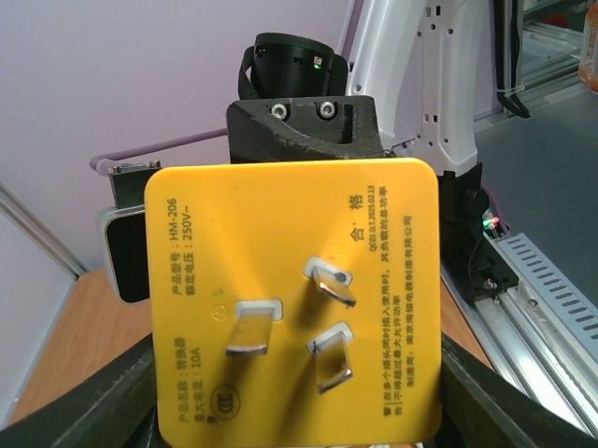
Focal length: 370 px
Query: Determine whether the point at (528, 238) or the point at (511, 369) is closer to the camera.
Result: the point at (511, 369)
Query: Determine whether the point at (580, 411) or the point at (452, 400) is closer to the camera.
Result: the point at (452, 400)
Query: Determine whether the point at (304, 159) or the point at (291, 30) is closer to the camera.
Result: the point at (304, 159)
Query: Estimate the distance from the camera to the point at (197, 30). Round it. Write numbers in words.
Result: sixty centimetres
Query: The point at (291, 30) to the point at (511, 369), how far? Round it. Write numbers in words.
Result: fifty-eight centimetres
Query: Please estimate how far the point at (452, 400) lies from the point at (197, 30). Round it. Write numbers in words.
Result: sixty-six centimetres
